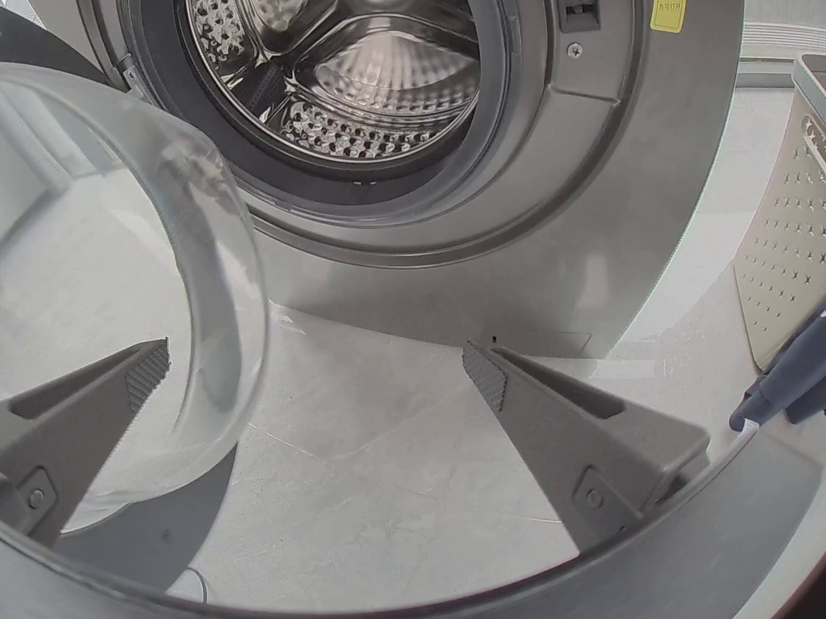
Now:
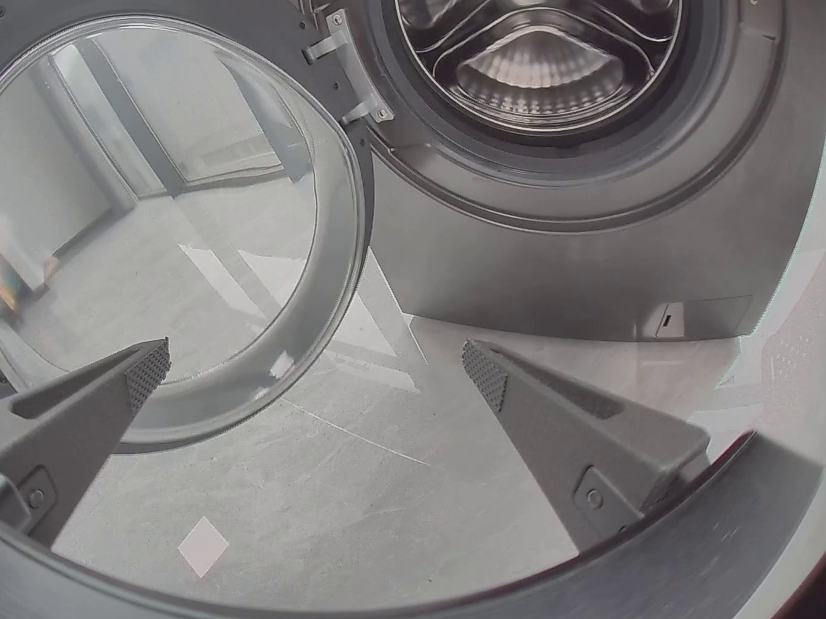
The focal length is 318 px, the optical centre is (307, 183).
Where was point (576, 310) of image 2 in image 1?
[407, 318]
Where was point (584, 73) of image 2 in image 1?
[440, 76]
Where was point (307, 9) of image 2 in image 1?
[110, 60]
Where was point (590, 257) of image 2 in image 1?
[398, 283]
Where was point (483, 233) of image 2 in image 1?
[300, 252]
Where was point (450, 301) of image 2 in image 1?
[303, 298]
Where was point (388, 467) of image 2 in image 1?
[253, 441]
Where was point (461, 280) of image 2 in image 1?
[303, 284]
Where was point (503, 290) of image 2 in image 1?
[338, 296]
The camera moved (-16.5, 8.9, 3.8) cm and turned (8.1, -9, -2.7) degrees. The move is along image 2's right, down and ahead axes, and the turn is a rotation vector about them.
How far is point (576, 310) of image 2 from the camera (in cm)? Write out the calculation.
Same point in image 1: (407, 318)
Lens distortion: too large to triangulate
Depth ≈ 32.9 cm
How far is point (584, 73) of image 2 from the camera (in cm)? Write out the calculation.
Same point in image 1: (440, 76)
Lens distortion: too large to triangulate
Depth ≈ 39.8 cm
